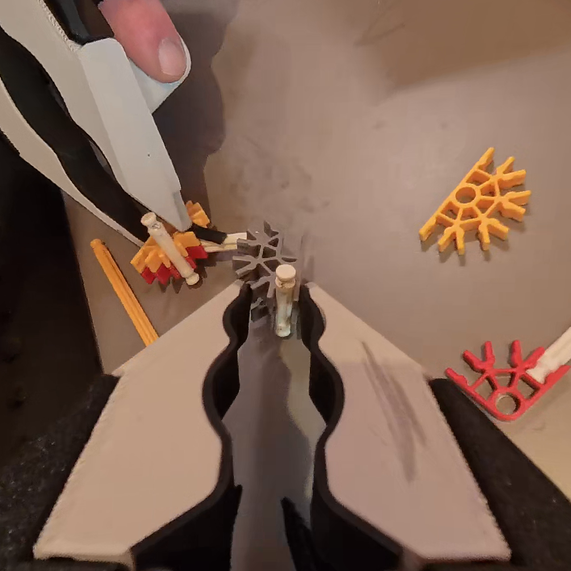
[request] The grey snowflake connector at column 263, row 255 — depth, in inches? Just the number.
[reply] 6.1
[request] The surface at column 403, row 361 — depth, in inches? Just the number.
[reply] 3.9
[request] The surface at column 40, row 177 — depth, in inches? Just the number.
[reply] 9.5
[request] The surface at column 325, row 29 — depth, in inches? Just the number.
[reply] 8.7
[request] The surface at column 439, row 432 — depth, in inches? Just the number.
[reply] 3.1
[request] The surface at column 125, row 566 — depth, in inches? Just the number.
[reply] 2.3
